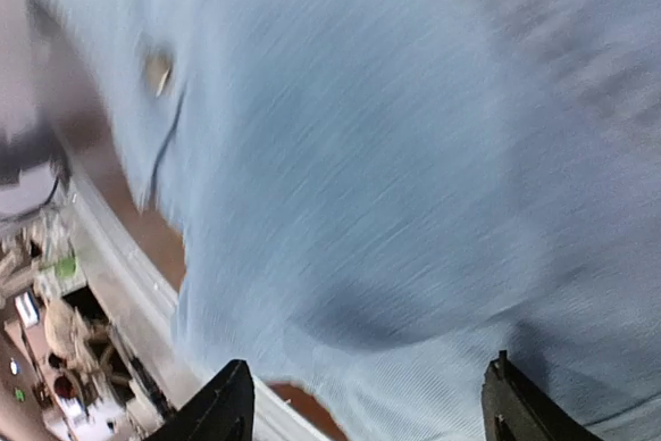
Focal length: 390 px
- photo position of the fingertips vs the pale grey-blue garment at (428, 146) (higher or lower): lower
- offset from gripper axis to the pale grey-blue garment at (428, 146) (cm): right: 1.5, then up: 5.7
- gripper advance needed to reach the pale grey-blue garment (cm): 2.6
